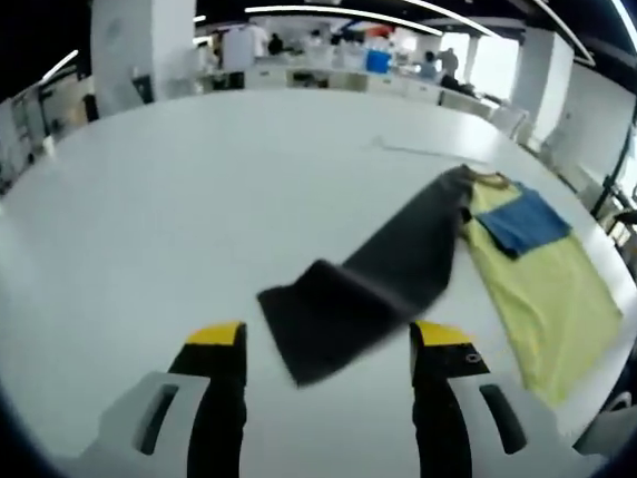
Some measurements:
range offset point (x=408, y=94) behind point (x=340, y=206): 63.7 in
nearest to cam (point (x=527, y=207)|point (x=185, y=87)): point (x=527, y=207)
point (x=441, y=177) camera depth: 13.4 in
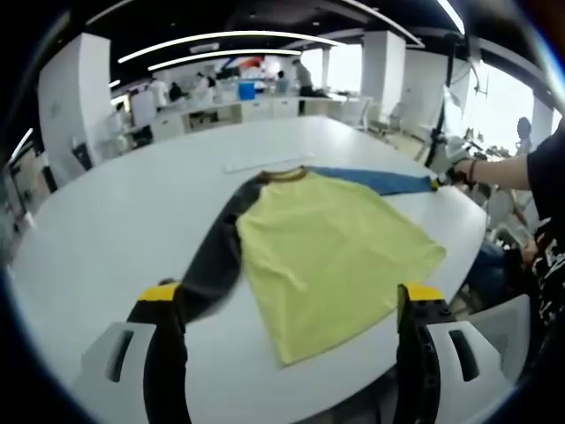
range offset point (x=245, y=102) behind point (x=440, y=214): 63.5 in
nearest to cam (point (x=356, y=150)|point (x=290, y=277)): point (x=290, y=277)
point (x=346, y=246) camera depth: 12.4 in
